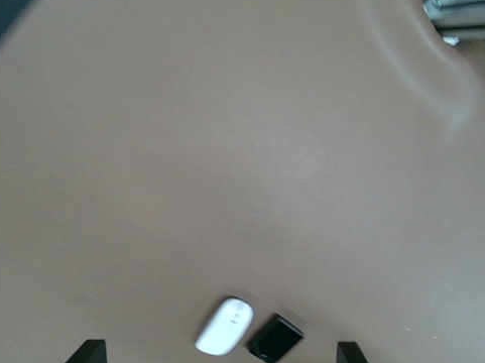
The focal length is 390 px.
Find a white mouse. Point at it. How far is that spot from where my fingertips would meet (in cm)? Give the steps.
Where the fingertips would meet: at (221, 362), depth ≈ 16.4 cm
White mouse: at (221, 334), depth ≈ 64.3 cm
Forward = object depth - fingertip depth = 64.3 - 16.4 = 47.9 cm
Right of the fingertips ≈ -3.1 cm
Down from the fingertips ≈ 13.4 cm
Straight-line distance = √(forward² + right² + down²) = √(47.9² + (-3.1)² + 13.4²) = 49.8 cm
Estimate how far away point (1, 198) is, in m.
0.490
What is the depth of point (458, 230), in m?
0.727
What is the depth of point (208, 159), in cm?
54.6
